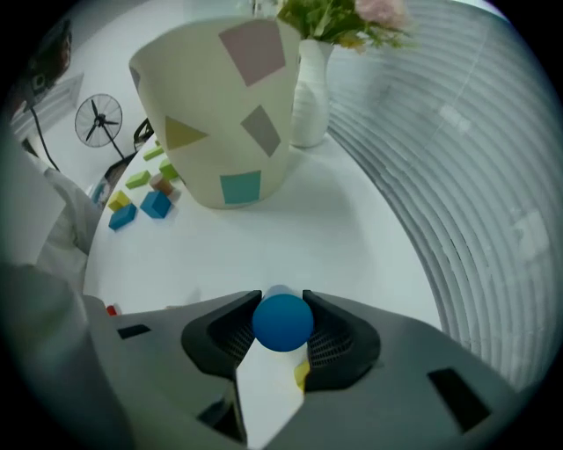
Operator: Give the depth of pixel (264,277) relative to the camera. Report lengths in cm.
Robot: It's 14.7 centimetres away.
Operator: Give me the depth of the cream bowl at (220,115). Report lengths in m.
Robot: That's 0.087 metres.
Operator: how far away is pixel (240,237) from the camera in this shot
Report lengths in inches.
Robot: Close to 6.7 inches.
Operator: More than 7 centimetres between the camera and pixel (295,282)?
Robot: yes
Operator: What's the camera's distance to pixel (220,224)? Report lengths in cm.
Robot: Roughly 17.9 centimetres.
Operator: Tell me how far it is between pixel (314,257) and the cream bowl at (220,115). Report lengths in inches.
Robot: Looks like 6.9 inches.
